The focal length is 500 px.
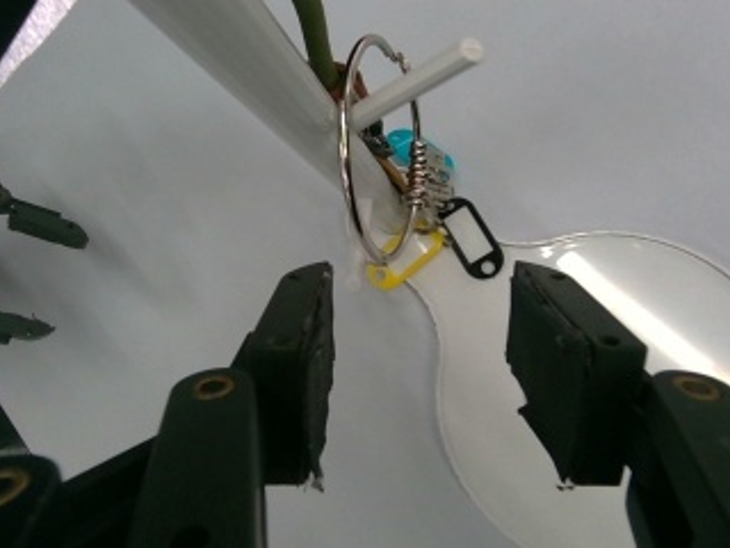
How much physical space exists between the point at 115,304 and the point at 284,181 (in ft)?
0.474

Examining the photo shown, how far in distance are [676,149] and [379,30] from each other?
186 millimetres

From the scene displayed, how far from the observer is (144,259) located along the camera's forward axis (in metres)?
0.338

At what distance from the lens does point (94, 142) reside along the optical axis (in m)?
0.360

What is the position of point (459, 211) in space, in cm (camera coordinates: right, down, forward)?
(5.3, -3.5, 27.8)

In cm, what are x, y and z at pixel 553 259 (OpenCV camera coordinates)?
(10.1, -0.8, 26.4)

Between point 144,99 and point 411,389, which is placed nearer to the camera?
point 411,389

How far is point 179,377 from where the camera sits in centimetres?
32.1

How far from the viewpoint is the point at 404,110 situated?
29.9 centimetres

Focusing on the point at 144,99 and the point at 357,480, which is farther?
the point at 144,99

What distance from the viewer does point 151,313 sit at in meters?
0.331

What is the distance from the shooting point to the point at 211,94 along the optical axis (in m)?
0.338

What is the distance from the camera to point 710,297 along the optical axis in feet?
0.787

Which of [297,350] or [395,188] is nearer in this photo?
[297,350]

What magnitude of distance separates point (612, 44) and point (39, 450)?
0.444m

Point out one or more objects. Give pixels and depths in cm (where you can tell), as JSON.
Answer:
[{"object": "yellow tag", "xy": [407, 268], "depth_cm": 27.9}, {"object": "metal key ring", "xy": [377, 160]}, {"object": "black key tag", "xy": [468, 240], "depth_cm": 27.5}, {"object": "short white peg", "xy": [416, 78], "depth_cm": 13.5}]

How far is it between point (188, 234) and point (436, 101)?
0.181m

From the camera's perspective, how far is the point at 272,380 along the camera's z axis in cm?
7.3
